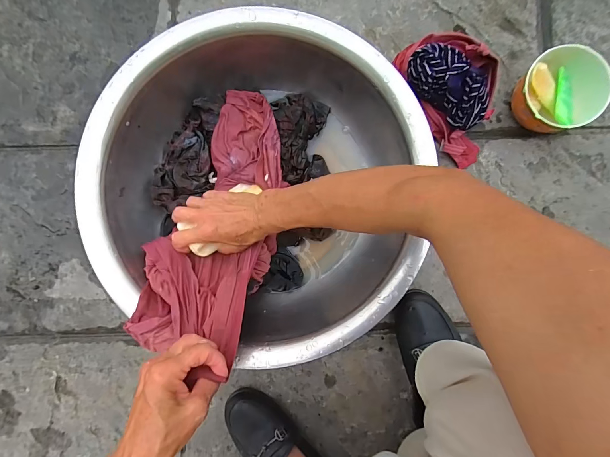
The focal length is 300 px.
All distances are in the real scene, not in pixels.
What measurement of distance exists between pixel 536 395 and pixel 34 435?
2.247 ft

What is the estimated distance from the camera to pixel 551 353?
126mm

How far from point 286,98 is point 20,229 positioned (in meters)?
0.47

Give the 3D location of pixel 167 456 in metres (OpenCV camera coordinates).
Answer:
(-0.111, 0.183, 0.243)

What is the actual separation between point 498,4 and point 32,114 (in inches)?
30.23

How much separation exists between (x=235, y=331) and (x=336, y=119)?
33.4 centimetres

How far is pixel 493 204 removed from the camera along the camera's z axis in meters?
0.19

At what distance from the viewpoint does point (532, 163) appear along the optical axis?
0.49m

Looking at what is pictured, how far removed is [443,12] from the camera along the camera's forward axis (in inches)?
19.36

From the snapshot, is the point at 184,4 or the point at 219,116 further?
the point at 184,4

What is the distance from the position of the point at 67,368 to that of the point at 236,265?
0.35 meters

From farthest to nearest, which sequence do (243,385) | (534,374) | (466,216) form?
(243,385) → (466,216) → (534,374)

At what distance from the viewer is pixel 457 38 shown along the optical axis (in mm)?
419

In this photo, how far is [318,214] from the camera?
11.37 inches

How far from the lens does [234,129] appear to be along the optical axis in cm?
41.7

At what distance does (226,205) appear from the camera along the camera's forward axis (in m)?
0.37

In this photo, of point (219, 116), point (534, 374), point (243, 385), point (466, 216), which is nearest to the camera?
point (534, 374)

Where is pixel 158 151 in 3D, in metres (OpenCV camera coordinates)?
(-0.217, -0.113, 0.447)

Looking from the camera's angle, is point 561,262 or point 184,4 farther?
point 184,4

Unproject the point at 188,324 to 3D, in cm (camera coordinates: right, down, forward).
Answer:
(-13.5, 11.1, 35.0)

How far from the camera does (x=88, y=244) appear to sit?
14.41 inches

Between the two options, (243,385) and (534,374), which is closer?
(534,374)

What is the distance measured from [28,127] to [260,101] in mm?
383
